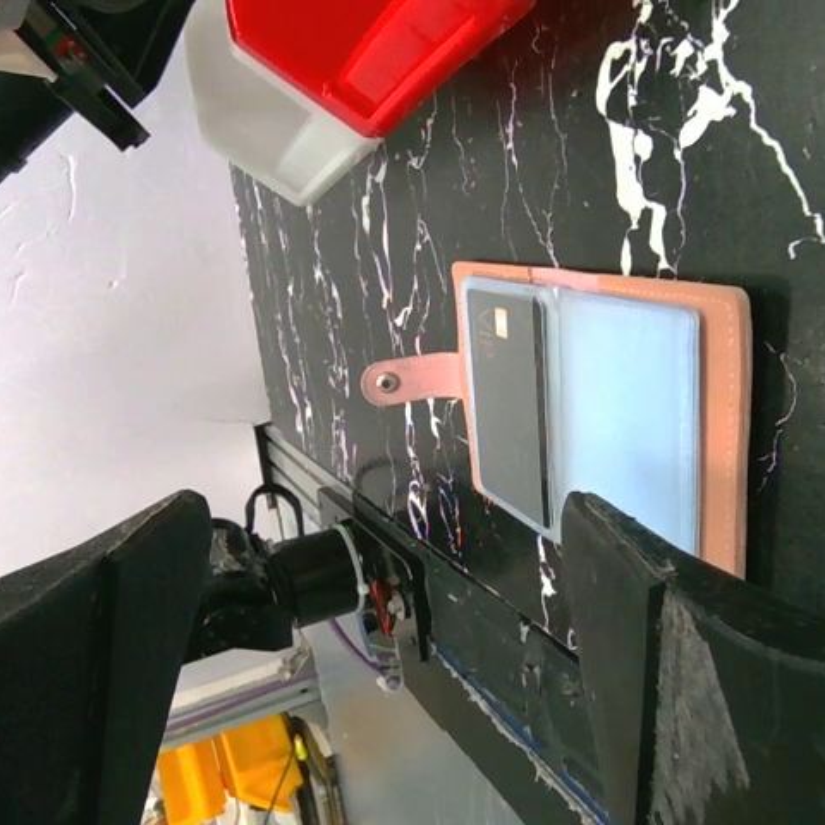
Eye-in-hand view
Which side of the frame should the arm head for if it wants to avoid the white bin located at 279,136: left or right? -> right
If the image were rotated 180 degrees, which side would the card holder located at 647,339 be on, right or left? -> left
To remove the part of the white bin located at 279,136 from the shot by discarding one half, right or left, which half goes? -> left
